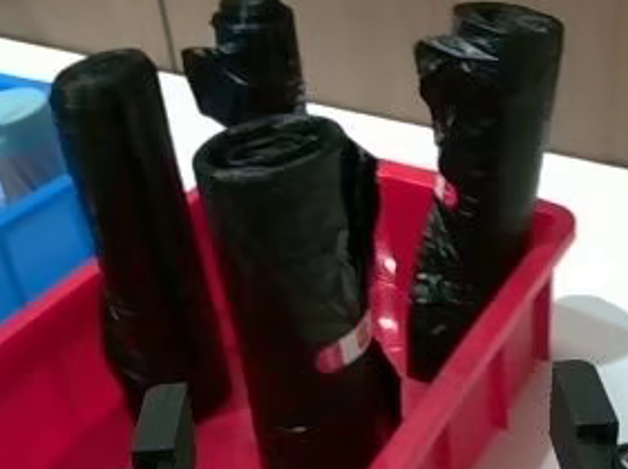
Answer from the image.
Of point (414, 445) and point (624, 412), the one in front from the camera's view is point (414, 445).
Point (611, 376) is at a depth of forty centimetres.
From the viewpoint of this photo, point (526, 197) is thirty-five centimetres away.
Of point (436, 56) and point (41, 222), the one with the larger depth is point (41, 222).
The estimated distance from point (526, 197) to point (611, 376) is ten centimetres.
A string stretched from point (414, 445) to point (41, 222) would measure twenty-five centimetres.
The Euclidean distance from point (291, 224) to point (436, 56) measures eleven centimetres.
The range from the camera to point (291, 224) is twenty-six centimetres.
